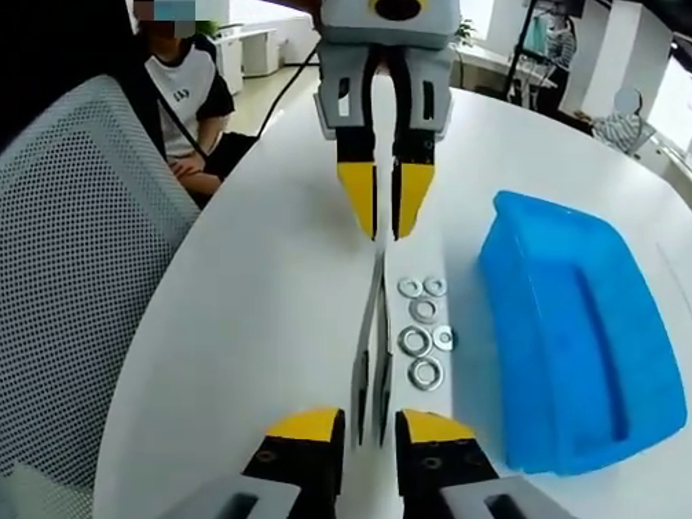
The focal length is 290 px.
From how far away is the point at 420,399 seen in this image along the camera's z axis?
0.432 feet

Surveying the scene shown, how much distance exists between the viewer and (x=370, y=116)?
163 millimetres

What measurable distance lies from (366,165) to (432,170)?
0.039m

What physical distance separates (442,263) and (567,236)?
107mm

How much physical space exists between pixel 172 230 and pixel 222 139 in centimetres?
71.8

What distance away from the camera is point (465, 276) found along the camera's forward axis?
187mm

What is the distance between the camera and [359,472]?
0.107 metres

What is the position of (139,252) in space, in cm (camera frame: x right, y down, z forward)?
(-16.5, -0.9, 18.9)

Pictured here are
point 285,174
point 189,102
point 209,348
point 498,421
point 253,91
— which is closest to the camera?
point 498,421

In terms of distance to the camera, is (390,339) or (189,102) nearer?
(390,339)

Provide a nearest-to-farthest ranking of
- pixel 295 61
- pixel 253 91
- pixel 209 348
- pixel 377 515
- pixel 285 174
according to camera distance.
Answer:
pixel 377 515
pixel 209 348
pixel 285 174
pixel 253 91
pixel 295 61

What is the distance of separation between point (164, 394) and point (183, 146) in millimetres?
736

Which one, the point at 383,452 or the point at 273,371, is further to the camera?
the point at 273,371

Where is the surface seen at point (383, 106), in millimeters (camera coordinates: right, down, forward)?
(53, -241, 410)

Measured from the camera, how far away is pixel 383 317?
165 mm

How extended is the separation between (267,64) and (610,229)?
423.9 centimetres

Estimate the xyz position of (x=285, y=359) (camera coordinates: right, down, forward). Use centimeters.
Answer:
(-3.3, 5.3, 14.6)

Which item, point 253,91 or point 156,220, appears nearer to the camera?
point 156,220

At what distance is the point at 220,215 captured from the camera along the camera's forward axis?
0.732 ft

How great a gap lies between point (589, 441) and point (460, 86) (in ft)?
9.953

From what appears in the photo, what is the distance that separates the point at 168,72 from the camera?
51.3 cm

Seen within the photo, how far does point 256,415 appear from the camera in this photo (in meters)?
0.125

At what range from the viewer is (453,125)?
37.7cm
